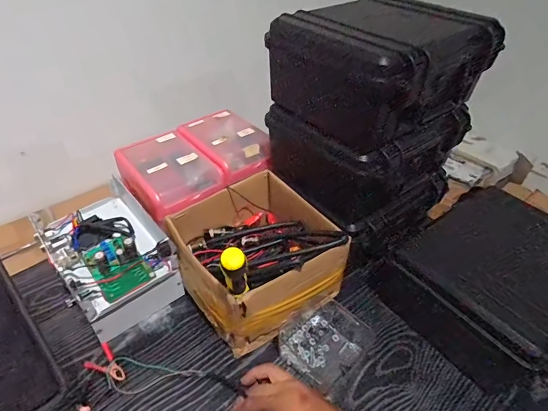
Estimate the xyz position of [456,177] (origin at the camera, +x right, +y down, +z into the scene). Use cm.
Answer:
(83.1, -12.8, 171.9)

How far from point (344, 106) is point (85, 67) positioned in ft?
1.99

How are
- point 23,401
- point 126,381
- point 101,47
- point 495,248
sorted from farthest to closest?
point 101,47 → point 495,248 → point 126,381 → point 23,401

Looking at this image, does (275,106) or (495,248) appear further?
(495,248)

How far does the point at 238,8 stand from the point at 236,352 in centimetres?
61.9

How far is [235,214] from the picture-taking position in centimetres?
65.8

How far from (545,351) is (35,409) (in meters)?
0.67

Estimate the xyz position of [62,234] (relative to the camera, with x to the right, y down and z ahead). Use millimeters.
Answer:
(-334, 45, 567)

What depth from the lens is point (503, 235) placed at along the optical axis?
0.64m

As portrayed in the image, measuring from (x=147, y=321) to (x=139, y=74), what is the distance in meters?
0.55

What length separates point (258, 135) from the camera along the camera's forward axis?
712 mm

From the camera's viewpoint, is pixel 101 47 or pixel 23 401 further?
pixel 101 47

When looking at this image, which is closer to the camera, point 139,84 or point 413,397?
point 413,397

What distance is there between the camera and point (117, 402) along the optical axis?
47.4cm

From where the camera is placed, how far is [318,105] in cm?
53.1

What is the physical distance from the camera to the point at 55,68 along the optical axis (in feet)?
2.58

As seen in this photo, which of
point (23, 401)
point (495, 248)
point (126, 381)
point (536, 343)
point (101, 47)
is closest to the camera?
point (23, 401)

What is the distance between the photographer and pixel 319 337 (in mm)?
559

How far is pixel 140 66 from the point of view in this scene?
2.652ft

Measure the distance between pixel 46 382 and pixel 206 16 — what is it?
67.6 centimetres

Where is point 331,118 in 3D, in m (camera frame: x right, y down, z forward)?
(0.081, -0.124, 0.525)

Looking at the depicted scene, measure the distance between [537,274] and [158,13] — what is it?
2.766ft

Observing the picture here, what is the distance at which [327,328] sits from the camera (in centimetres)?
57.0
